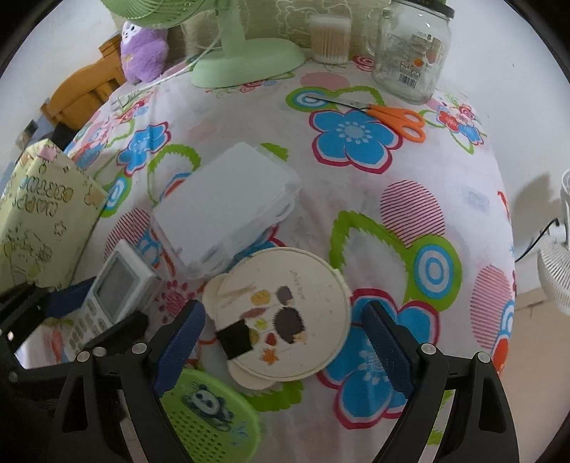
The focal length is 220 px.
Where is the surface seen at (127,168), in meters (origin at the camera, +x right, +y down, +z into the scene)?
(-0.164, -0.079, 0.179)

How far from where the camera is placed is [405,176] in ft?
0.478

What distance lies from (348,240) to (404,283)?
0.146 ft

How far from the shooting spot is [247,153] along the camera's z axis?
0.127 metres

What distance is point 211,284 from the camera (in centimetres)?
12.1

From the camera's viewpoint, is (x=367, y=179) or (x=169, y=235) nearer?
(x=169, y=235)

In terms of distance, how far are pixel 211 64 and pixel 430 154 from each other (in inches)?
11.97

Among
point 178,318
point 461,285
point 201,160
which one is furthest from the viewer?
point 201,160

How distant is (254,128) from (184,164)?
2.79 inches

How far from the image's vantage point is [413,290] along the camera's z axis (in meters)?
0.115

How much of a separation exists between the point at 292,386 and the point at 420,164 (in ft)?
0.621

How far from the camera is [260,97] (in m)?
0.198

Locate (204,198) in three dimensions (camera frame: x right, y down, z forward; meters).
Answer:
(-0.045, -0.026, 0.118)

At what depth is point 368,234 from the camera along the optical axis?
131 mm

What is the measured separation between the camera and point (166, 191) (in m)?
0.159

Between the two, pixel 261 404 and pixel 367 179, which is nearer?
pixel 261 404

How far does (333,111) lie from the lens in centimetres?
18.0

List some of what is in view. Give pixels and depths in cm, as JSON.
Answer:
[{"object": "scissors", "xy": [395, 118], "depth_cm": 17.3}, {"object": "round cream lid", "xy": [285, 313], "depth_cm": 11.0}]
